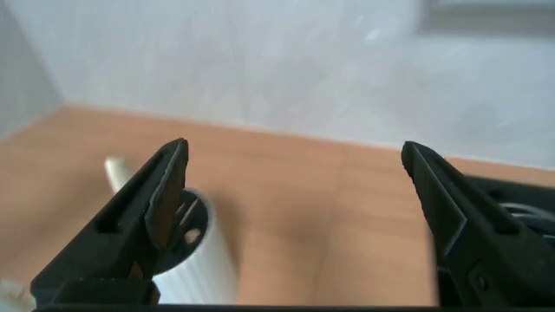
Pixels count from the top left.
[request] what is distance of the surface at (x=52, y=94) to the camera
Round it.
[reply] It's 41 inches away.
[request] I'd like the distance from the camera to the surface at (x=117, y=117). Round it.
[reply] The camera is 40 inches from the surface at (x=117, y=117).
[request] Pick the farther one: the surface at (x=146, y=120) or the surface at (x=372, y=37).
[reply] The surface at (x=146, y=120), it's more distant.
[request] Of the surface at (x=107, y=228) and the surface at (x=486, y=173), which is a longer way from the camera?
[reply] The surface at (x=486, y=173) is the farther one.
